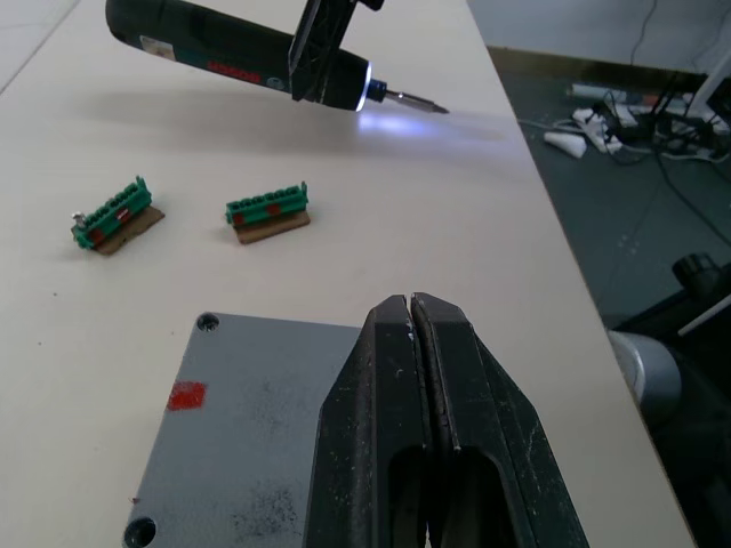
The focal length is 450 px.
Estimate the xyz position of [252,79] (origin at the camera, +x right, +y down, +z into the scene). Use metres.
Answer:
(-0.070, -0.123, 0.283)

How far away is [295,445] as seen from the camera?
0.427 feet

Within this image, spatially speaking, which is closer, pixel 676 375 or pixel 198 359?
pixel 198 359

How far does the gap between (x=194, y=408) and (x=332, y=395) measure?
8.5 cm

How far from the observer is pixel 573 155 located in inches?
50.05

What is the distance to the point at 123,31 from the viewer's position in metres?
0.266

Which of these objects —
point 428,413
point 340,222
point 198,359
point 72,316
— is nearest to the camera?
point 428,413

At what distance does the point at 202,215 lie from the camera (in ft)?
0.822

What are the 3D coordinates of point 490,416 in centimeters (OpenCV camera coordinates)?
(1.7, 1.9, 6.1)

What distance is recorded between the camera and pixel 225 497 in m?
0.120

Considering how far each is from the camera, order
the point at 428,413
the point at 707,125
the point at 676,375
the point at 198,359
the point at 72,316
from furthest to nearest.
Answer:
the point at 707,125 > the point at 676,375 > the point at 72,316 > the point at 198,359 > the point at 428,413

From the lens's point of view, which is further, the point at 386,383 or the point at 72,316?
the point at 72,316

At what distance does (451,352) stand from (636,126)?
1583mm

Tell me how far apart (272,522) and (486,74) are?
0.368m

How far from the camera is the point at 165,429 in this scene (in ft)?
0.424

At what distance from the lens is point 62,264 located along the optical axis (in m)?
0.221

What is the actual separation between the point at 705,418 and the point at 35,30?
0.592 metres

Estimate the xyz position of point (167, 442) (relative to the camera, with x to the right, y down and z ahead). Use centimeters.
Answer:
(-5.6, 4.8, 12.7)

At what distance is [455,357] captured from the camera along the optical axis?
0.068 meters

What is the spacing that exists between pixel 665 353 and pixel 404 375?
365 mm

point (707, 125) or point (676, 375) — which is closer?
point (676, 375)

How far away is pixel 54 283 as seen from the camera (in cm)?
21.3
